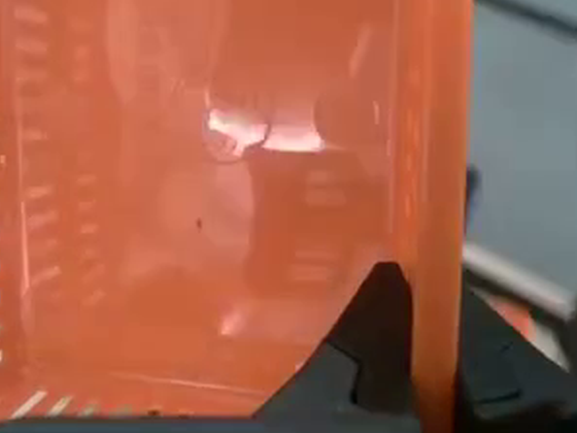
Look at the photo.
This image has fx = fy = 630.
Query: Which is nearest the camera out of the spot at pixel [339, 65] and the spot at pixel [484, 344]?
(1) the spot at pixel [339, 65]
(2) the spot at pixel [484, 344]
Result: 2
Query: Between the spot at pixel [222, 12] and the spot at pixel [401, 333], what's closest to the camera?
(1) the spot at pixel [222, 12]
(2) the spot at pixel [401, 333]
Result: 2
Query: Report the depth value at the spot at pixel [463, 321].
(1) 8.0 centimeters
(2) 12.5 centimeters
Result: 1
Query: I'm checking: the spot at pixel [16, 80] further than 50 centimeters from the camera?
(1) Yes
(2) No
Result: 2
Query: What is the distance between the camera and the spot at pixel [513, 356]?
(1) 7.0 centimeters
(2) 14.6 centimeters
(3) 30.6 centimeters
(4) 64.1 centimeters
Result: 1
